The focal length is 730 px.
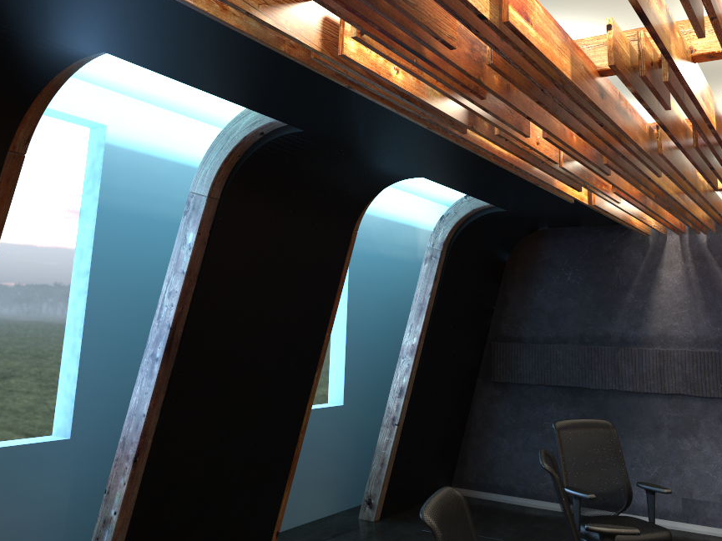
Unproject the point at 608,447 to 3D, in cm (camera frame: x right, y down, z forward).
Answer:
(187, 131, 573)

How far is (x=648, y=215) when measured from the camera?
650cm

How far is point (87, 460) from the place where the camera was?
17.7ft

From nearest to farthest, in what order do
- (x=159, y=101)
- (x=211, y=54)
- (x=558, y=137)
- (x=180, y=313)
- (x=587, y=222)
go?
(x=211, y=54) → (x=558, y=137) → (x=180, y=313) → (x=159, y=101) → (x=587, y=222)

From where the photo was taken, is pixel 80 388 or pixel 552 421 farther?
pixel 552 421

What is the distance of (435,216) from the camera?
9930 millimetres

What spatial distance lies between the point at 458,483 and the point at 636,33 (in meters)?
6.70

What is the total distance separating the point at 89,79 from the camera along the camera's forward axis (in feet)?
17.2

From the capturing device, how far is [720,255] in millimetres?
7540

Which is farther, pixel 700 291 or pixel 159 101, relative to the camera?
pixel 700 291

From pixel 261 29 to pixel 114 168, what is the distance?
319cm

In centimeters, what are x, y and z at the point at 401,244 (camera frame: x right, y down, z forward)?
(50, -33, 914)

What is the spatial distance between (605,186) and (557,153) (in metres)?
1.14

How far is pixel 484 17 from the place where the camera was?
243 centimetres

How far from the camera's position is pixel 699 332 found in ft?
25.0

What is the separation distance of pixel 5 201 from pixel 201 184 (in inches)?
52.6

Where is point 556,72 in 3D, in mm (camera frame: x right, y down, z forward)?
(803, -811, 2909)

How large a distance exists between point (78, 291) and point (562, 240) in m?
5.35

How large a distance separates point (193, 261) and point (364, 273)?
3.84m

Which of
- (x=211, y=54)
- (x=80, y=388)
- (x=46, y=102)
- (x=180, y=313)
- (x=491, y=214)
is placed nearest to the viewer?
(x=211, y=54)

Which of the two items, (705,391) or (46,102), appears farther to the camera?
(705,391)

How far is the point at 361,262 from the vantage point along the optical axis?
838 cm

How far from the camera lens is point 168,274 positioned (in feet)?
15.8
